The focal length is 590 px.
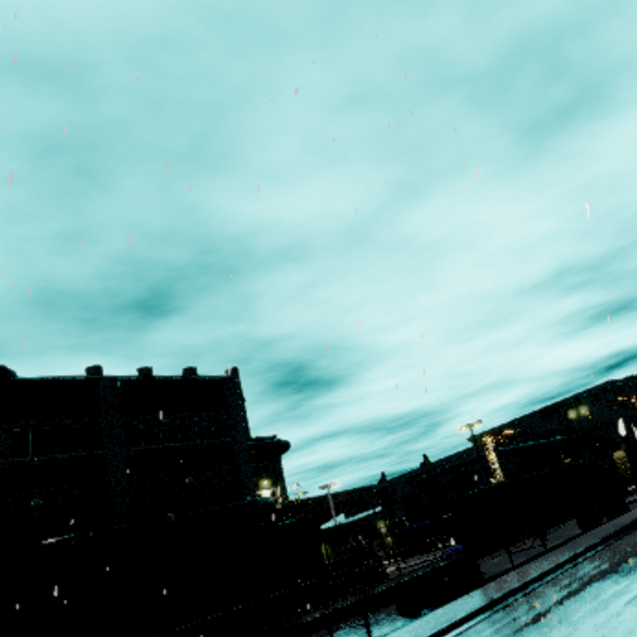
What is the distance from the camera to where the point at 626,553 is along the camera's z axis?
21392 mm

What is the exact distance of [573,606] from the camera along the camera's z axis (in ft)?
51.4

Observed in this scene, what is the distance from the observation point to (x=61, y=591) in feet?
101

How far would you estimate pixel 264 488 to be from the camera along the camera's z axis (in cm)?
5976

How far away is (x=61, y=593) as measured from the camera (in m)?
30.8

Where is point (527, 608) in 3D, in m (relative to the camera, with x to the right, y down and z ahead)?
(6.28, 8.28, 17.72)

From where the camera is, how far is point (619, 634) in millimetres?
11649

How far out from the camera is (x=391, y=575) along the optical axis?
56323 mm

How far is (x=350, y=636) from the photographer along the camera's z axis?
2577cm

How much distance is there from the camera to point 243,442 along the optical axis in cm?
4011
